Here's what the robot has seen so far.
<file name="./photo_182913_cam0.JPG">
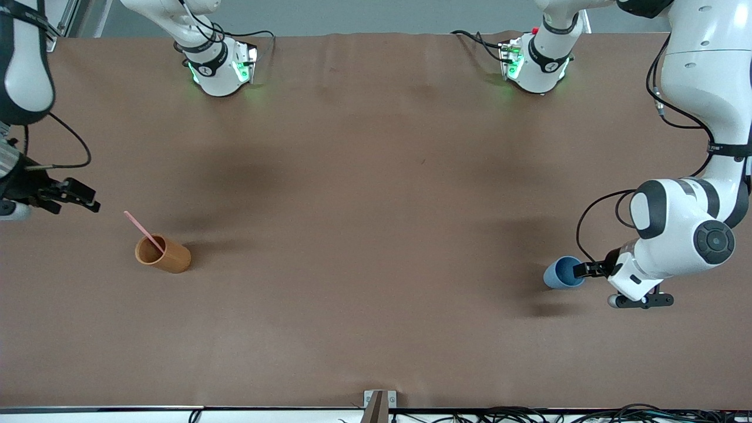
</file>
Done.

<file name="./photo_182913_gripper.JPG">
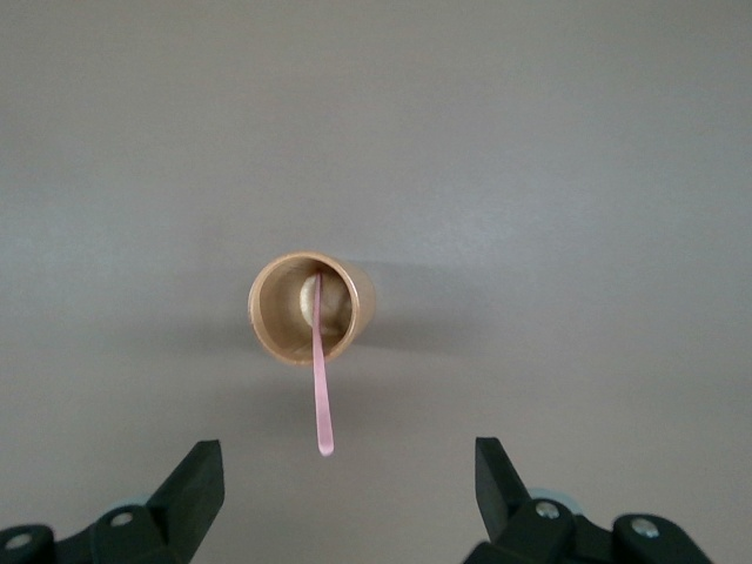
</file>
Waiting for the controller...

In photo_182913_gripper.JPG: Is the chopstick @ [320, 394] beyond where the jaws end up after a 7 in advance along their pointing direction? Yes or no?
No.
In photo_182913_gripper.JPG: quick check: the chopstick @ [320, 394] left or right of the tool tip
Left.
